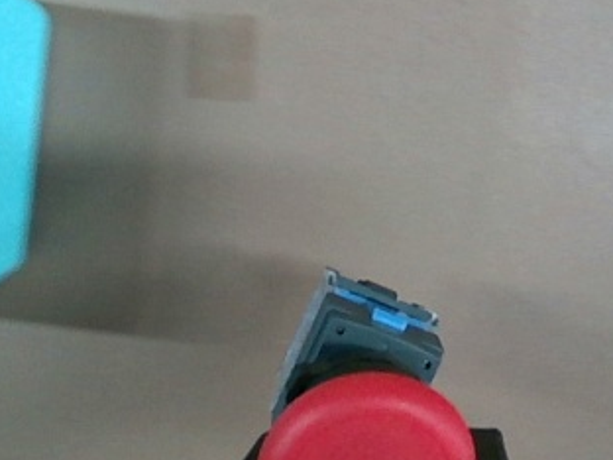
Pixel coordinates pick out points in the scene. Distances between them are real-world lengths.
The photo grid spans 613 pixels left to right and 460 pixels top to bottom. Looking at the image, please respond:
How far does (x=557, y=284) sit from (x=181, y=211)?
0.136 metres

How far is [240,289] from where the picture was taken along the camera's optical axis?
0.913 ft

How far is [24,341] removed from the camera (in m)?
0.289

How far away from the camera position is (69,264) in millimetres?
283

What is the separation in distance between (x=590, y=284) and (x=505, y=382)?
47mm

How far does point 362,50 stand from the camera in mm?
262

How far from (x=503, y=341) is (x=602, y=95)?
0.311ft

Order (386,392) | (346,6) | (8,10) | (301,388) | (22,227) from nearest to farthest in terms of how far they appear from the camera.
(386,392)
(301,388)
(8,10)
(346,6)
(22,227)

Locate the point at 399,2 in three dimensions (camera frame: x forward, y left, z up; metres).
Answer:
(0.258, -0.032, 0.078)

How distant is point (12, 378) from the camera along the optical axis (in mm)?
291

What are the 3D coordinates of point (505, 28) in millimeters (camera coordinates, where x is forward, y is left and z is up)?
(255, -69, 70)

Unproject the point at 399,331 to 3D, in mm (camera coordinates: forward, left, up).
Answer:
(188, -23, -25)

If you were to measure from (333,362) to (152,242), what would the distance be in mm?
120

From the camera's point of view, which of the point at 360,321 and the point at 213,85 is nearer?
the point at 360,321

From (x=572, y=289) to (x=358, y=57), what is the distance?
0.370ft

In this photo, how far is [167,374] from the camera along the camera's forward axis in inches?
11.23

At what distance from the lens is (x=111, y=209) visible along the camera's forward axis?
27.9 cm

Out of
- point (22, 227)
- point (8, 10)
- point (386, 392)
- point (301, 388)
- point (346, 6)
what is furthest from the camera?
point (22, 227)

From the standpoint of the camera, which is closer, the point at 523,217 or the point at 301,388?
the point at 301,388

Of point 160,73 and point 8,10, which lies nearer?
point 8,10

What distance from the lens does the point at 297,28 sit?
26.3 centimetres

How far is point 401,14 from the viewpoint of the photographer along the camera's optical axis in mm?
258

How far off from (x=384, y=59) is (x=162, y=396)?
0.470 feet
